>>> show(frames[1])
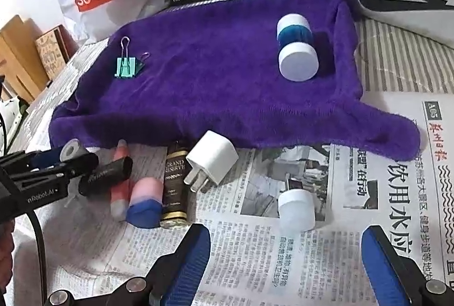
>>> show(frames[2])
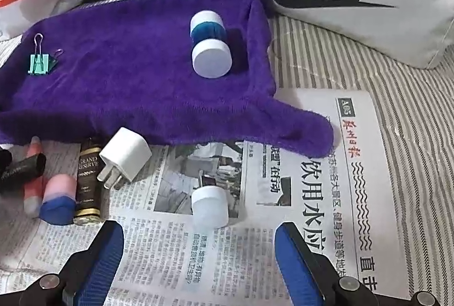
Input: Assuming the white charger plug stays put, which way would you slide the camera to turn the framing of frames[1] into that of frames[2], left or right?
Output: Right
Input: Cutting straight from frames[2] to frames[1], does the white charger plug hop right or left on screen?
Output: Right
